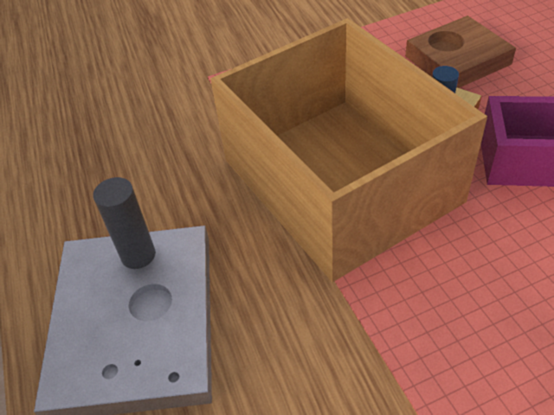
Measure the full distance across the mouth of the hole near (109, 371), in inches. 0.4 inches
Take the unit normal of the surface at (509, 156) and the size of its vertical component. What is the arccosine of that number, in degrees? 90 degrees
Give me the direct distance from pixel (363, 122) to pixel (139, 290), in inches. 8.9 inches
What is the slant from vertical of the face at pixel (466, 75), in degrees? 0 degrees
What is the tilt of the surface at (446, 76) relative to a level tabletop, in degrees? 1 degree
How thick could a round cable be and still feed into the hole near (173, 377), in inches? 0.3 inches
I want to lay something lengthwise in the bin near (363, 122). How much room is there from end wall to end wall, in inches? 5.2 inches
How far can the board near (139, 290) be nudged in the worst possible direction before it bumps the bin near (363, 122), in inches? 1.9 inches
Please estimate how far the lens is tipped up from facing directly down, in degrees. 41 degrees
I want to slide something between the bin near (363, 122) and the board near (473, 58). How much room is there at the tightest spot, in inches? 3.0 inches
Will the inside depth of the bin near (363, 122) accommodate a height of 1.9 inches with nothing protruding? yep
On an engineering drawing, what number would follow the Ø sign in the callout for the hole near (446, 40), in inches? 1.2 inches
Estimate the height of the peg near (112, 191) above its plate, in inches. 2.5 inches
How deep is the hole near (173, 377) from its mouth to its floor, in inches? 0.2 inches
